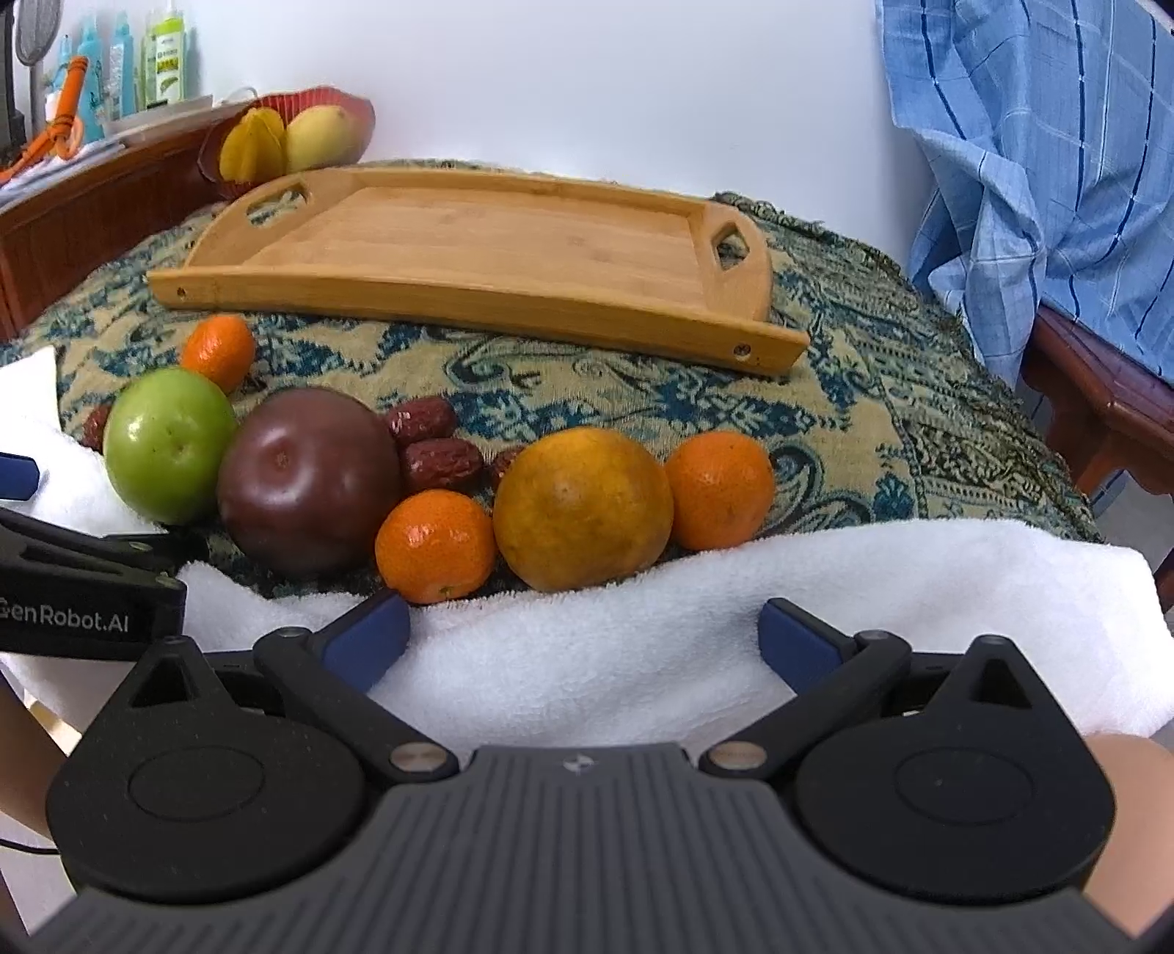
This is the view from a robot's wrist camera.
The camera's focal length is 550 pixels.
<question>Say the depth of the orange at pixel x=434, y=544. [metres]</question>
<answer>Roughly 0.153 m.</answer>
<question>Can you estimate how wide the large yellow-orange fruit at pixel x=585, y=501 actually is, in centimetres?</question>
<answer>Roughly 5.1 cm.</answer>
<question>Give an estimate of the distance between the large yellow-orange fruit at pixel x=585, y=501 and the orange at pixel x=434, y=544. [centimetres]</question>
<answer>Roughly 4.6 cm.</answer>
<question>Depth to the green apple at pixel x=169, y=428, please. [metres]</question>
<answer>Roughly 0.147 m.</answer>
